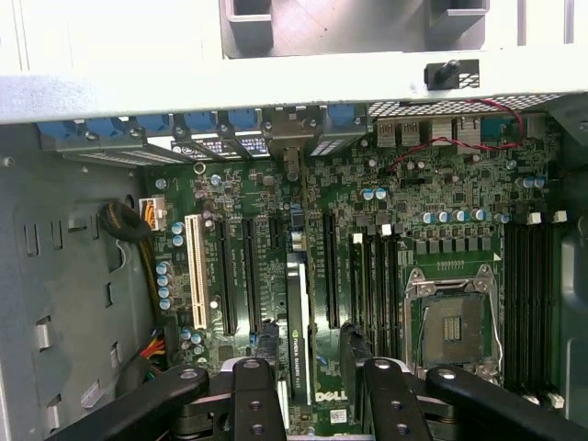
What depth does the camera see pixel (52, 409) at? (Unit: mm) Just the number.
164
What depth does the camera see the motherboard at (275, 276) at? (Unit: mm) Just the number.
282
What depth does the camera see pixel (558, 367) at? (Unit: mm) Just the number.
293
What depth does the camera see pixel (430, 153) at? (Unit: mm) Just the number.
277
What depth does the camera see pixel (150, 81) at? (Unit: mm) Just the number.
123
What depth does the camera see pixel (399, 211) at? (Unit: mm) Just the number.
281
